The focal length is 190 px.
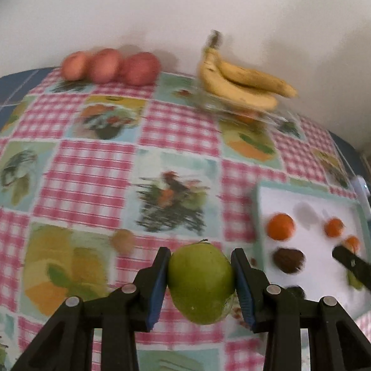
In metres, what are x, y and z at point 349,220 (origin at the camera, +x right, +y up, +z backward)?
(0.346, -0.065, -0.295)

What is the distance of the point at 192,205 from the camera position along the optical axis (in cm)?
24.1

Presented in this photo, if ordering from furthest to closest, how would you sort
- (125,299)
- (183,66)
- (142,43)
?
1. (183,66)
2. (142,43)
3. (125,299)

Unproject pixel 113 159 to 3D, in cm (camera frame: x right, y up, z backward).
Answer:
(-9.8, 3.6, -24.9)

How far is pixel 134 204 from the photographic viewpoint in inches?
8.88

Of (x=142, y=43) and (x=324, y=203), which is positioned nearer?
(x=324, y=203)

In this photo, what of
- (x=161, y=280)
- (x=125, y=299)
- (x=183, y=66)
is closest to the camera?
(x=125, y=299)

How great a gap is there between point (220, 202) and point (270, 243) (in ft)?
0.291

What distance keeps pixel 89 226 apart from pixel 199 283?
0.165 metres

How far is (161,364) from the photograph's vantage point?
0.444 feet

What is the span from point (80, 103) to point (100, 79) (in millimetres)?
75

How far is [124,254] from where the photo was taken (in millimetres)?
193

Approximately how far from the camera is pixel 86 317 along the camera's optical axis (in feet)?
0.186

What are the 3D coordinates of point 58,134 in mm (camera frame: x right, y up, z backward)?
(-201, 84, -249)

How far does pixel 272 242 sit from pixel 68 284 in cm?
25.7

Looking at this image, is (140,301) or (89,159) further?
(89,159)

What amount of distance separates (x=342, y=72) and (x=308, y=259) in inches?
19.11

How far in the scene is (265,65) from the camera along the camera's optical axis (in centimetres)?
36.5

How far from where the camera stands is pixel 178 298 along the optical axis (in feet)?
0.294

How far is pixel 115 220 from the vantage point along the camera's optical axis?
210mm

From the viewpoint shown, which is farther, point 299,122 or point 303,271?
point 299,122

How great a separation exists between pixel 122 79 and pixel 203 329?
1.443ft

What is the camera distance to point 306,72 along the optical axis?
0.354 m
